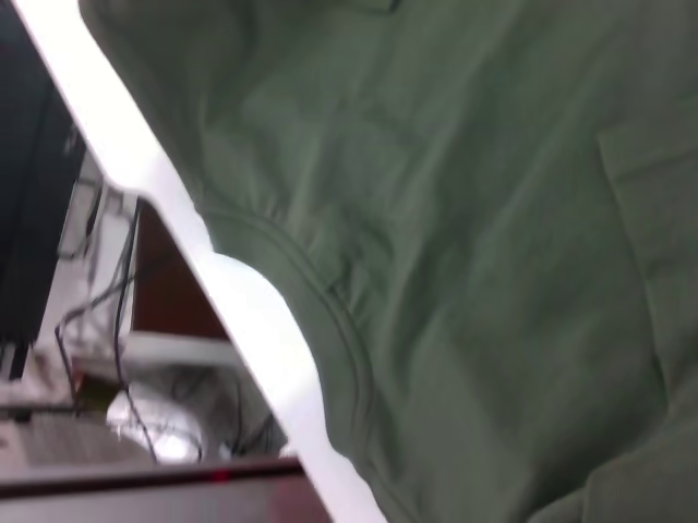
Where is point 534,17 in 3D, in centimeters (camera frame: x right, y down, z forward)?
(7.9, -10.8, 29.4)

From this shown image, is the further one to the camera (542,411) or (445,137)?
(445,137)

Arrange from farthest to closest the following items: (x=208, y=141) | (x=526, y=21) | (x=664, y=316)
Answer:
(x=208, y=141) > (x=526, y=21) > (x=664, y=316)

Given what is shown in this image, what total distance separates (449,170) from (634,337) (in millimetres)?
107

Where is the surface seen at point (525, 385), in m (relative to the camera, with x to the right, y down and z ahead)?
(0.068, 0.050, 0.268)

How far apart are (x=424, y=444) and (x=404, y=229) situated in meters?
0.097

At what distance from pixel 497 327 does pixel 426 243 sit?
5.0 cm

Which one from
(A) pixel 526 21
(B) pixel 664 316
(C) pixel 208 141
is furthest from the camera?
(C) pixel 208 141

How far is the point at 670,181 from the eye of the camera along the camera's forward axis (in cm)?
25.4

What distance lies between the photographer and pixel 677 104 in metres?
0.257

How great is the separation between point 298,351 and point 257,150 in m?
0.116

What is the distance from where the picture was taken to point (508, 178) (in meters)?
0.291

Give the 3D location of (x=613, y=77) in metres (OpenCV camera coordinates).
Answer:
(0.105, -0.075, 0.271)

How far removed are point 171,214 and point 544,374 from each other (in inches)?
10.06

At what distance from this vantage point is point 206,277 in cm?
39.0

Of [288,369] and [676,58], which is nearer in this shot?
[676,58]

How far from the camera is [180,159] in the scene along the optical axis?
0.388 meters

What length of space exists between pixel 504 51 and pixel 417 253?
0.099 m

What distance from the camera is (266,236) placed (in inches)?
13.87

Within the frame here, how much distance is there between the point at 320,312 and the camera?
32.5 cm

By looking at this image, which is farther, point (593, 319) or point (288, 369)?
point (288, 369)

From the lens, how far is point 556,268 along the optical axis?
272mm

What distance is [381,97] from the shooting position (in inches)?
13.29
